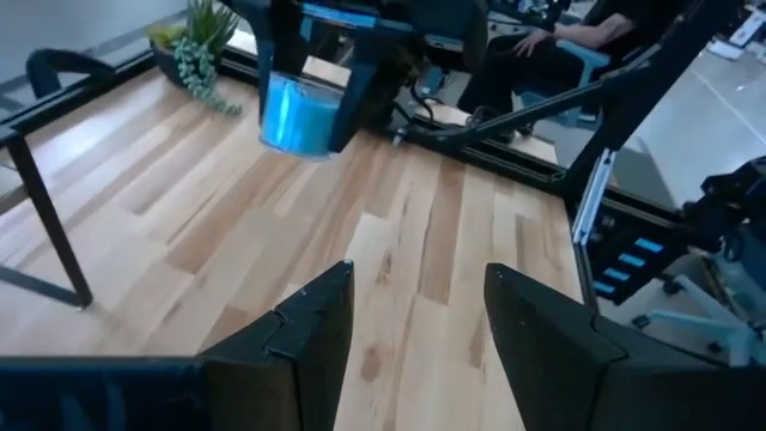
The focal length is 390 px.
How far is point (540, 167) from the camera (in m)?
0.719
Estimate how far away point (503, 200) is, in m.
0.648
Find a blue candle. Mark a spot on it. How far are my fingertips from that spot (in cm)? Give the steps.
Where the fingertips would meet: at (421, 287), depth ≈ 11.0 cm
Blue candle: at (302, 103), depth ≈ 23.1 cm
Ahead = object depth - fingertip depth = 23.1 - 11.0 = 12.1 cm
Right of the fingertips ≈ -6.0 cm
Down from the fingertips ≈ -8.8 cm
Distance = sqrt(ahead^2 + right^2 + down^2) = sqrt(12.1^2 + (-6.0)^2 + (-8.8)^2) = 16.1 cm
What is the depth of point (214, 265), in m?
0.411
